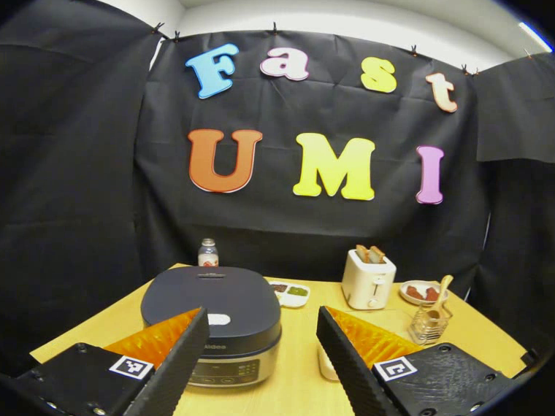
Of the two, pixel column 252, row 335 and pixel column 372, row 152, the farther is pixel column 372, row 152.
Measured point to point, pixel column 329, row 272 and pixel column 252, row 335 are 0.712 m apart.
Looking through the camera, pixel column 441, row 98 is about 0.784 m away.
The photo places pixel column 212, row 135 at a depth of 0.883 m.
